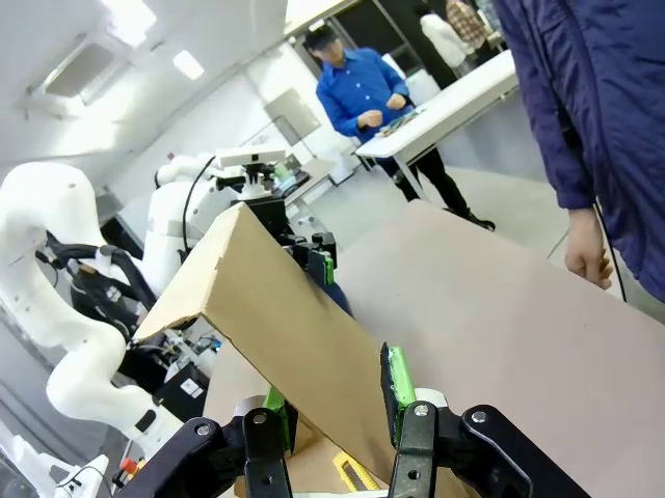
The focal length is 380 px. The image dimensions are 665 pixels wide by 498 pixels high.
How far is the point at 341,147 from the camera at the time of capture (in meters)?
5.635

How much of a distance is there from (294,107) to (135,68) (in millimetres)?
2962

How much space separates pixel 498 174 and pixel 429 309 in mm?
2728

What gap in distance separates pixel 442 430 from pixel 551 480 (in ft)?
0.120

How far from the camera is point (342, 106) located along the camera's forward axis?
206.9 cm

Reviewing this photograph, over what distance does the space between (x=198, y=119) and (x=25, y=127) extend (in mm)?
3498

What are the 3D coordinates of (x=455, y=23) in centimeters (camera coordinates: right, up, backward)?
(138.1, 264.0, -351.9)

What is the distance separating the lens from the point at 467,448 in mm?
89

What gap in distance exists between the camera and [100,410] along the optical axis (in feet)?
1.938

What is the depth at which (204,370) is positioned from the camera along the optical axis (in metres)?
2.177

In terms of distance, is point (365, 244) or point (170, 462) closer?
point (170, 462)

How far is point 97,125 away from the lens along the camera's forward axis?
3.185 m

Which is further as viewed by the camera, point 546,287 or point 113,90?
point 113,90

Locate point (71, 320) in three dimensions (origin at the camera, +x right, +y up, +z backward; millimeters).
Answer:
(-552, -131, -656)

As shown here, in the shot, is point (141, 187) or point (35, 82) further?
point (141, 187)

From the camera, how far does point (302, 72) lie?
17.393ft

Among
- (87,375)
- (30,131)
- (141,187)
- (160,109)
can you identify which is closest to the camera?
(87,375)

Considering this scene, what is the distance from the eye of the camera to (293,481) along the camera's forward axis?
1.248 feet

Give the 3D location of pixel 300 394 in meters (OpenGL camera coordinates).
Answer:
(-0.010, -0.045, -0.118)

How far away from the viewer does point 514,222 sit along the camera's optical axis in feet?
7.012

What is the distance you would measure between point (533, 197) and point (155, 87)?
383.0 cm

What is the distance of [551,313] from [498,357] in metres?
0.074

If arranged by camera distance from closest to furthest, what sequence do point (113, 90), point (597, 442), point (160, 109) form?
point (597, 442)
point (113, 90)
point (160, 109)
